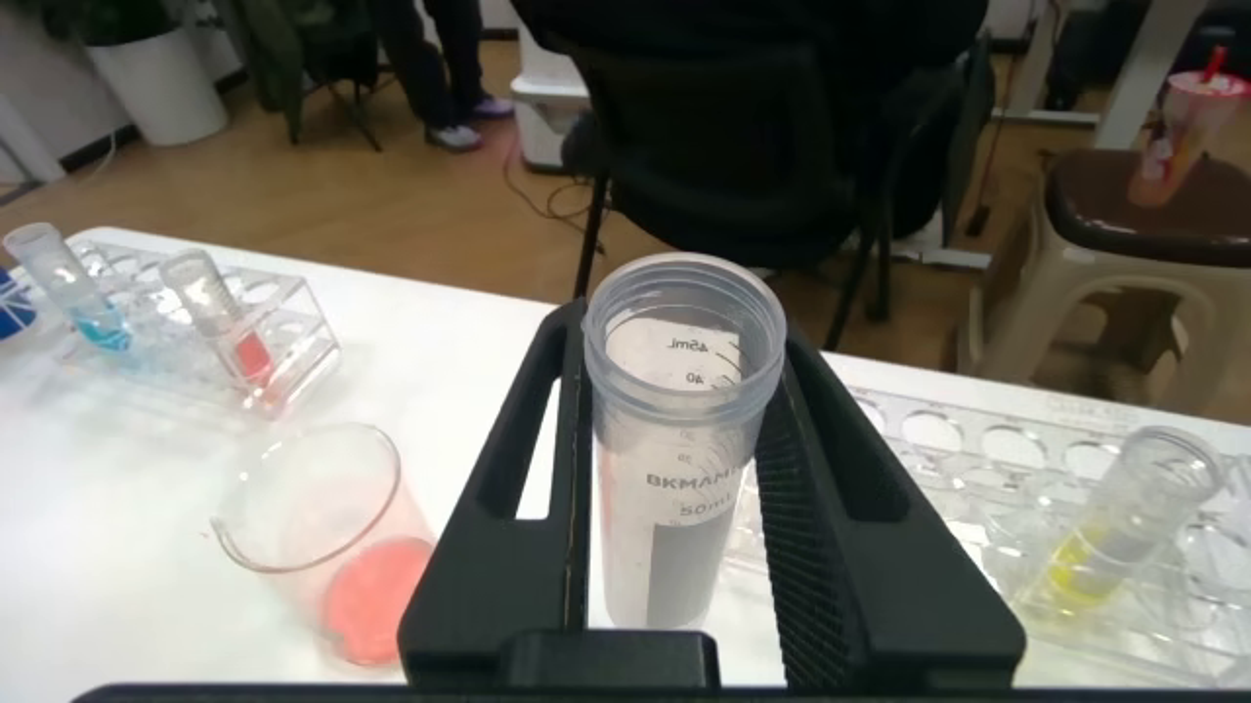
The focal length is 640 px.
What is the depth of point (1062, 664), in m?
0.299
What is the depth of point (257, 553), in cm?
28.4
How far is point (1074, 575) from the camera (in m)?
0.283
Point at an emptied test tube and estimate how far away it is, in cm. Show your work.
Location: (188, 270)
Opposite edges: (177, 256), (266, 384)
Size in pixels = sqrt((266 - 177)**2 + (384 - 256)**2) = 156 px
Real size ~ 10.7 cm
Depth = focal length * real size / size in pixels = 640 * 10.7 / 156 = 43.9 cm
